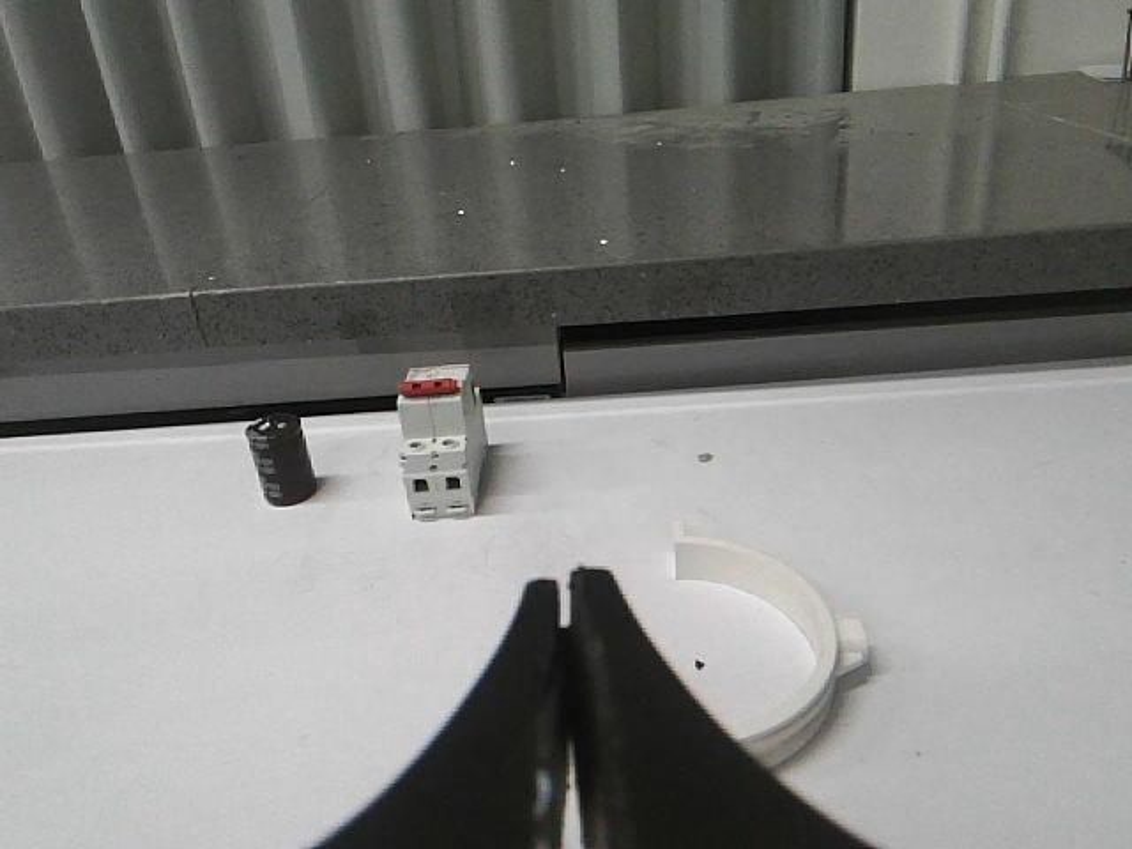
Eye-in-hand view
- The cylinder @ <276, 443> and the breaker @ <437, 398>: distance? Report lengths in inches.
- 3.9 in.
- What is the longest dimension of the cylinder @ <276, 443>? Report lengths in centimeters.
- 5.3 cm.
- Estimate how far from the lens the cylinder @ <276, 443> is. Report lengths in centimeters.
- 48.7 cm.
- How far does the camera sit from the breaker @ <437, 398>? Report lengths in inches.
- 18.2 in.
